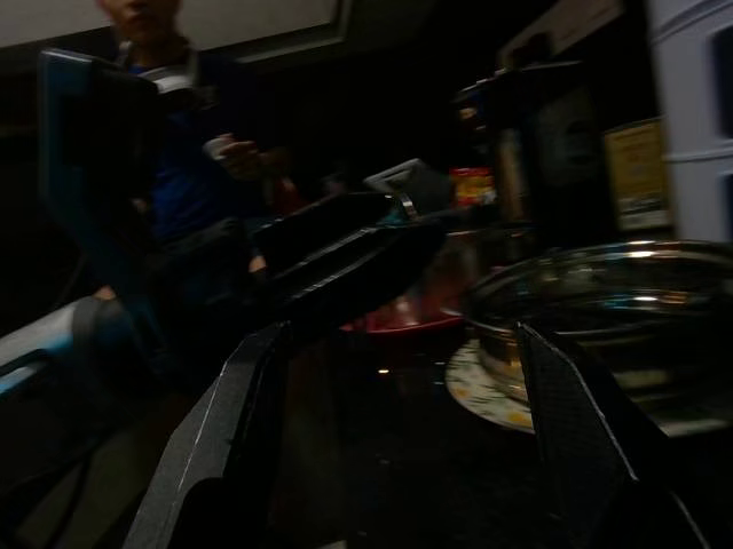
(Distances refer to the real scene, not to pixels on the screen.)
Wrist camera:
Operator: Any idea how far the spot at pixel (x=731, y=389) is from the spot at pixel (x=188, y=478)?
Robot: 27.2 cm
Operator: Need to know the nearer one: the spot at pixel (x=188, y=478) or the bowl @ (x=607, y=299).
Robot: the spot at pixel (x=188, y=478)
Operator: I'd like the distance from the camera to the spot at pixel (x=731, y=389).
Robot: 23.4 cm
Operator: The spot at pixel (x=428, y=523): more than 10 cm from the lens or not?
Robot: yes
